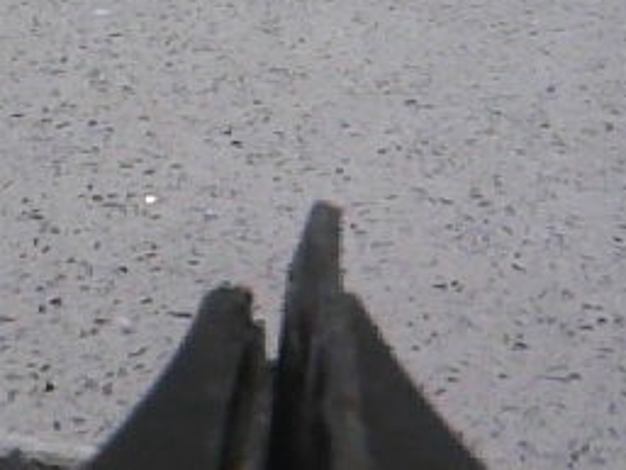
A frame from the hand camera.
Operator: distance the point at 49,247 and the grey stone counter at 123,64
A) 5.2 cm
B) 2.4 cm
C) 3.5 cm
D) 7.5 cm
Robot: D) 7.5 cm
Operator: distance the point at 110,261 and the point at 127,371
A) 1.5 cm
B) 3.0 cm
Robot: B) 3.0 cm
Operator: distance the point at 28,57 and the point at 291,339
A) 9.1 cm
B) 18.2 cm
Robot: B) 18.2 cm
